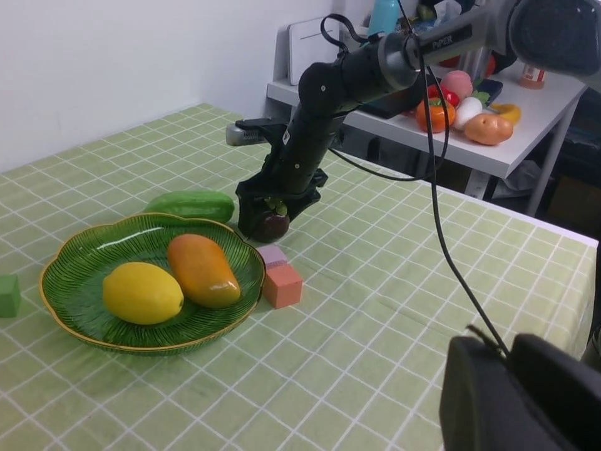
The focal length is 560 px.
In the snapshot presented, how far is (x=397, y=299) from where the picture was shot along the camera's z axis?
68.7 cm

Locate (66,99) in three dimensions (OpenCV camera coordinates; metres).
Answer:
(-0.363, -0.195, 0.870)

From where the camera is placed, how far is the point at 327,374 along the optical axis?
568mm

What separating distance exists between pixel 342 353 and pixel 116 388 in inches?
9.00

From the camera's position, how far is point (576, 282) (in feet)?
2.507

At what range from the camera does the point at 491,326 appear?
65.2 centimetres

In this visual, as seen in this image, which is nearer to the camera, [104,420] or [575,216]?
[104,420]

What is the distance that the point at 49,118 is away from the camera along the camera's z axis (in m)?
0.858

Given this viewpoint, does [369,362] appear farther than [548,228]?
No

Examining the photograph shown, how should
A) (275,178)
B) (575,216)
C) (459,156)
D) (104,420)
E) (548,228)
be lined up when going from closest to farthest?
(104,420) → (275,178) → (548,228) → (459,156) → (575,216)

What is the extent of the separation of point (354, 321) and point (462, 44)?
309 mm

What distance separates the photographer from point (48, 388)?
511 mm

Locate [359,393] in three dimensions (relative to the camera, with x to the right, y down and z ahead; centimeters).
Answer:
(5.7, 16.3, 55.2)

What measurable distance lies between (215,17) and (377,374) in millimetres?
764

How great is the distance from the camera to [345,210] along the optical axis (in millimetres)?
855

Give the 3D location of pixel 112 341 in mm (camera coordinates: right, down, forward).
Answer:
(-187, 115, 556)

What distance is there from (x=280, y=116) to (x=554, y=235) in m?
0.744

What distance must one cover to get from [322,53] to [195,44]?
42.6 centimetres

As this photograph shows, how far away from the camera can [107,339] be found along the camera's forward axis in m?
0.557

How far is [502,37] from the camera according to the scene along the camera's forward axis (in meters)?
0.490

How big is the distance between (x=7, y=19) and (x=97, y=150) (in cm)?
23.5

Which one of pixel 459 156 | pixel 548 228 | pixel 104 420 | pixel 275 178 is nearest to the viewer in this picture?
pixel 104 420

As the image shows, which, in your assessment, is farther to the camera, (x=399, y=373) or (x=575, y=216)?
(x=575, y=216)
